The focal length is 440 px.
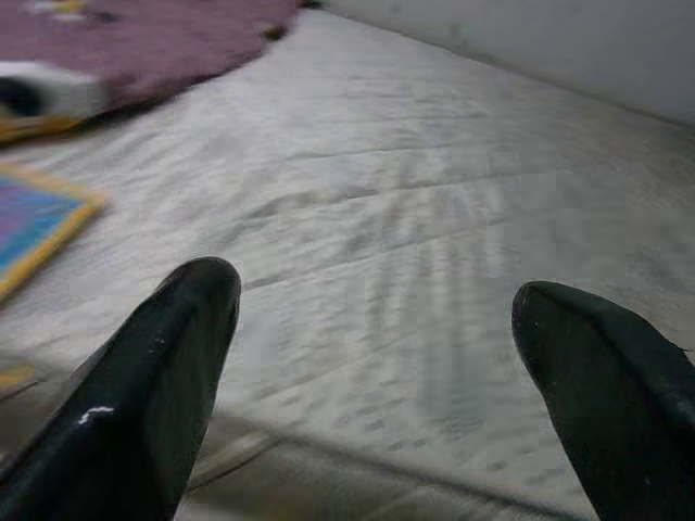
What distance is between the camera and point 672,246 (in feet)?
2.162

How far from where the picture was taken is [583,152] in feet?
3.013

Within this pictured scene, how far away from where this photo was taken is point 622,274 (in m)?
0.550

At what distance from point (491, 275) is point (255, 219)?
255 millimetres

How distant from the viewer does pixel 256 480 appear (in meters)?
0.270

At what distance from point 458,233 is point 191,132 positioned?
1.167 feet

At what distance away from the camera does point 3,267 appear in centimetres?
31.0

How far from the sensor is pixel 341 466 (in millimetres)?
273

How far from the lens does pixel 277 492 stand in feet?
0.891

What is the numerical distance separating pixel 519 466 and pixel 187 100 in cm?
60.3

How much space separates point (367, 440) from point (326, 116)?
1.795ft

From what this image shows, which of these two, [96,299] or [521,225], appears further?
[521,225]

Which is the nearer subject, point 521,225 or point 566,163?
point 521,225

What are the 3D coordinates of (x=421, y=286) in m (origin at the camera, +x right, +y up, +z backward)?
(0.069, -0.026, -0.425)

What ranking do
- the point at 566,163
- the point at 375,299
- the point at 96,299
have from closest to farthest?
1. the point at 96,299
2. the point at 375,299
3. the point at 566,163

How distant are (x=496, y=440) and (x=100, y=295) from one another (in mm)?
308

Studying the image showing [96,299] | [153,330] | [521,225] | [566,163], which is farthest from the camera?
[566,163]

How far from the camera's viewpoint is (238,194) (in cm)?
47.3

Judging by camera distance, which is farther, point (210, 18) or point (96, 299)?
point (210, 18)

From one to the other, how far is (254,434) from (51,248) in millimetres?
219

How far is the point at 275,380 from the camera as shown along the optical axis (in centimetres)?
30.4

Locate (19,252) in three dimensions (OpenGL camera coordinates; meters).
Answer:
(-0.247, 0.005, -0.325)

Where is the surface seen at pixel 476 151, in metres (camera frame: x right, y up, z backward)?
(0.217, 0.185, -0.753)
